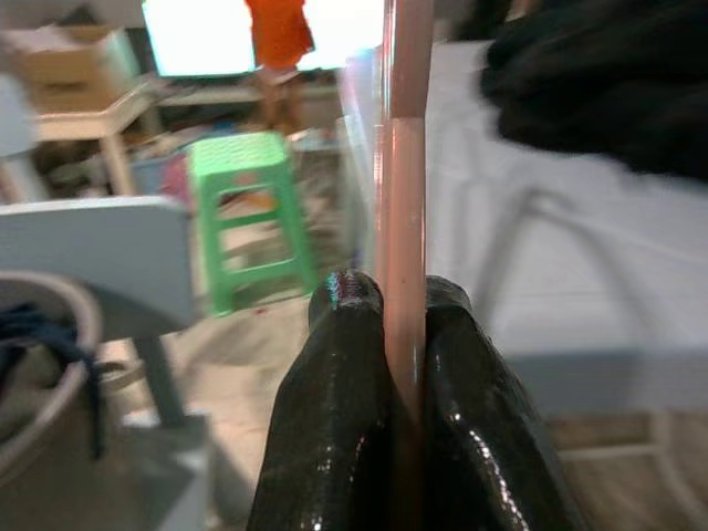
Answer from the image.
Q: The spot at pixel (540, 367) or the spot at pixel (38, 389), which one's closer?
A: spot at pixel (540, 367)
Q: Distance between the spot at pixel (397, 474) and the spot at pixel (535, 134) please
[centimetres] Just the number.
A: 39.1
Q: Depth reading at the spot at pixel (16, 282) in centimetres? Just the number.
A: 50.1
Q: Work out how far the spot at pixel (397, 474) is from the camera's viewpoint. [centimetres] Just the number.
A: 6.3
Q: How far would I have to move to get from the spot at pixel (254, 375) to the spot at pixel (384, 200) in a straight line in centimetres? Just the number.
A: 106.7
